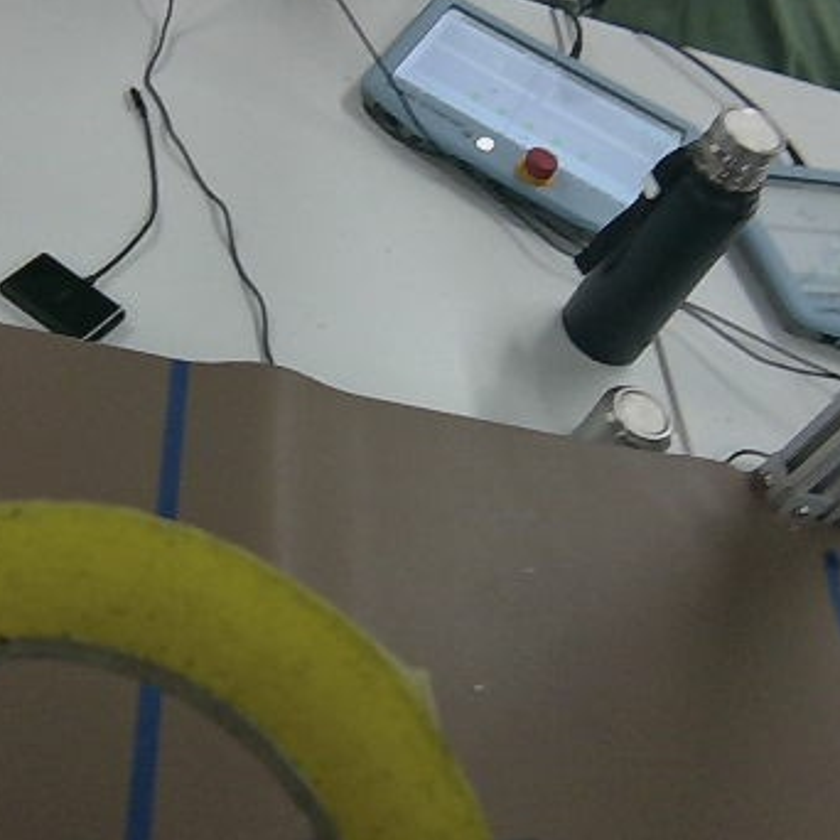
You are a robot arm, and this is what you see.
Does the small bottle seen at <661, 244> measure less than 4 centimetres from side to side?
Nope

